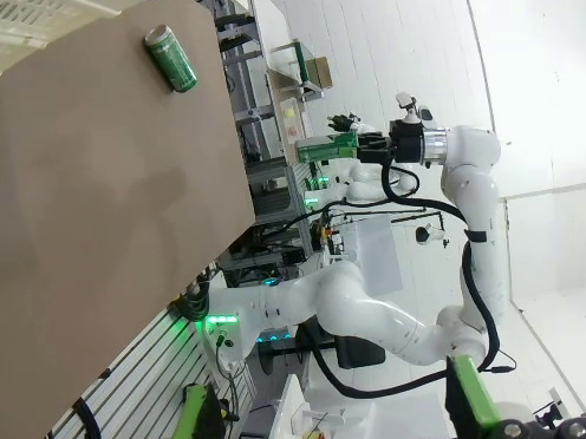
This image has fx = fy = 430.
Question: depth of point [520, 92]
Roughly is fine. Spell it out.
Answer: four hundred seven centimetres

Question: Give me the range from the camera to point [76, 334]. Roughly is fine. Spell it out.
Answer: forty-three centimetres

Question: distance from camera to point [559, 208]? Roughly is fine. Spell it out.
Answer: four hundred twenty-seven centimetres

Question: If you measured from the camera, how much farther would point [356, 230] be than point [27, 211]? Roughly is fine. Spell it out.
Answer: two hundred sixty-nine centimetres

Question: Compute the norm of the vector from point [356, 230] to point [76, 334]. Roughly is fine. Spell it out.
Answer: two hundred seventy-five centimetres

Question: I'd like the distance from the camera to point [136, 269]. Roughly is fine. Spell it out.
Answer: fifty-eight centimetres

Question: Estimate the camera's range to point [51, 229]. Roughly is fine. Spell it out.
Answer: forty-three centimetres

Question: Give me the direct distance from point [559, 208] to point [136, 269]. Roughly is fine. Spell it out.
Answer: four hundred ninety-four centimetres

